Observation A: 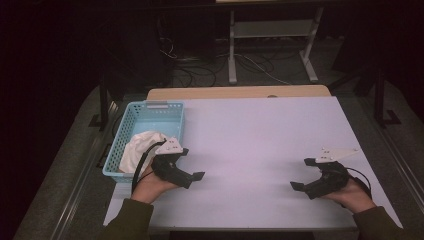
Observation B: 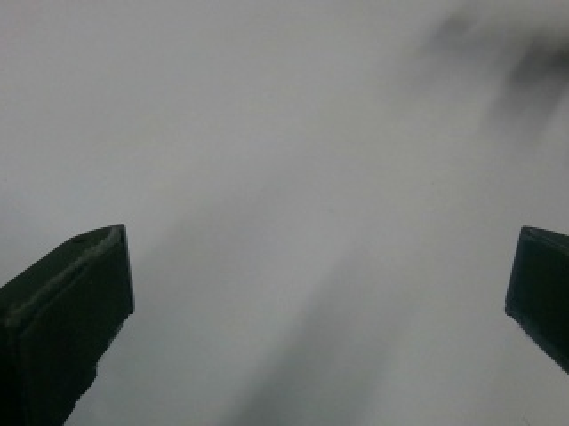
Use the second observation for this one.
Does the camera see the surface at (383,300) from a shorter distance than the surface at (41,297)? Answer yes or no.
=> No
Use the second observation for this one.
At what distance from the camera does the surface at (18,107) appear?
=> The estimated depth of the surface at (18,107) from the camera is 246 mm.
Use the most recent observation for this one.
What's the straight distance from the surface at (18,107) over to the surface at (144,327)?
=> The vector from the surface at (18,107) to the surface at (144,327) has a length of 176 mm.
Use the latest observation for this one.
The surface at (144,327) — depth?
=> The surface at (144,327) has a depth from the camera of 174 mm.
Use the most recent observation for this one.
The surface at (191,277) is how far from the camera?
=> From the lens, the surface at (191,277) is about 190 mm away.
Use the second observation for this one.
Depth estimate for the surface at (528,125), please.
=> Relative to the camera, the surface at (528,125) sits at a depth of 294 mm.
